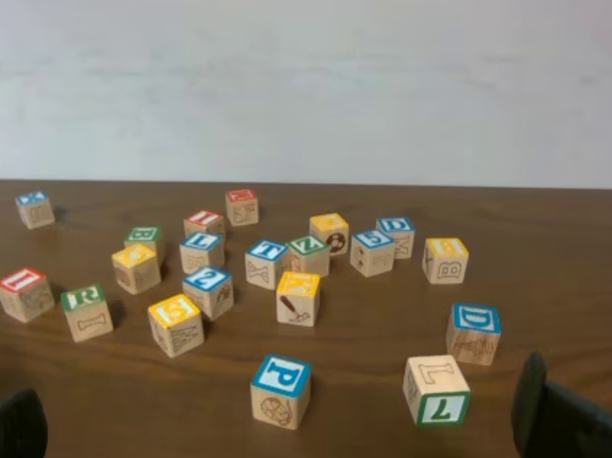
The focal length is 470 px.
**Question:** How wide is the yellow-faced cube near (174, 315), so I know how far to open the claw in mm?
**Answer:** 38 mm

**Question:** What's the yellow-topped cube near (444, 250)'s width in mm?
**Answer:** 37 mm

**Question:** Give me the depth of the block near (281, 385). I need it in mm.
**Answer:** 285 mm

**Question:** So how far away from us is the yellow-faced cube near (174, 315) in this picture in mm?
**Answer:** 343 mm

